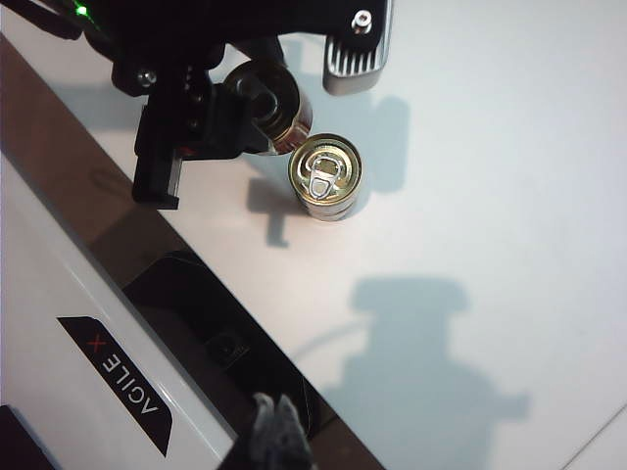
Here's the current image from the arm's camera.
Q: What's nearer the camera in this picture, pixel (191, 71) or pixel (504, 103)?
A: pixel (191, 71)
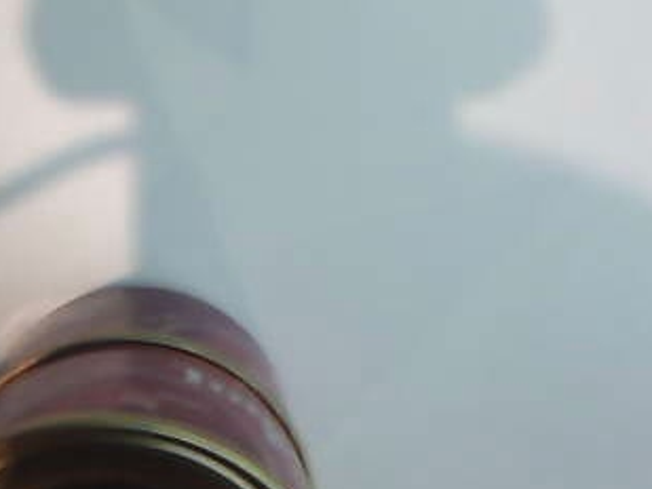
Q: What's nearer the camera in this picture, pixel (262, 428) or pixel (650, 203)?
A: pixel (262, 428)
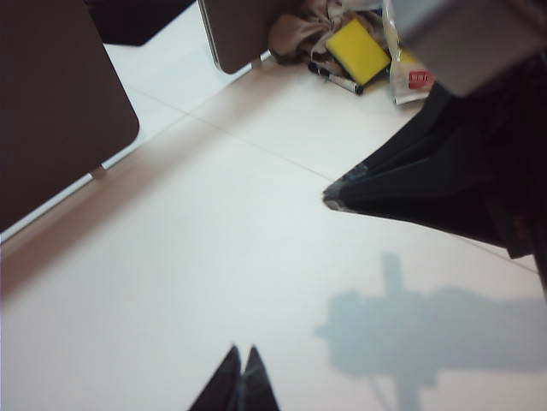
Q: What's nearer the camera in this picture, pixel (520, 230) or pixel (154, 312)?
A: pixel (520, 230)
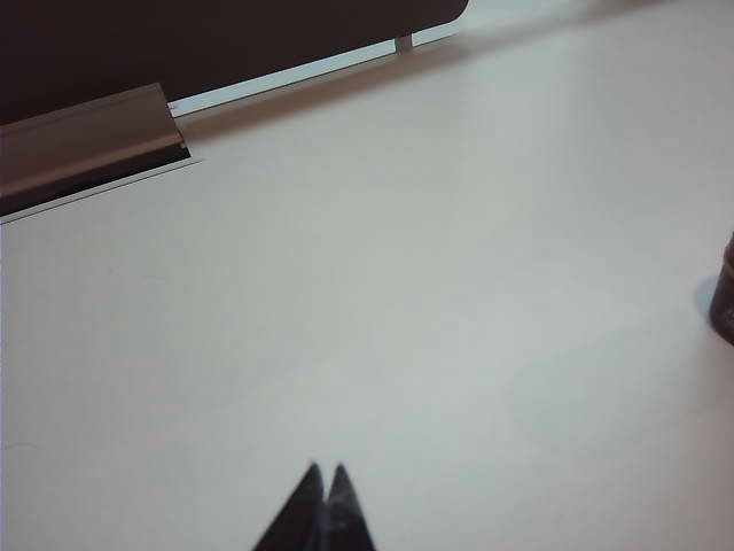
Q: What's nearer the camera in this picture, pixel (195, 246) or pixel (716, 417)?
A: pixel (716, 417)
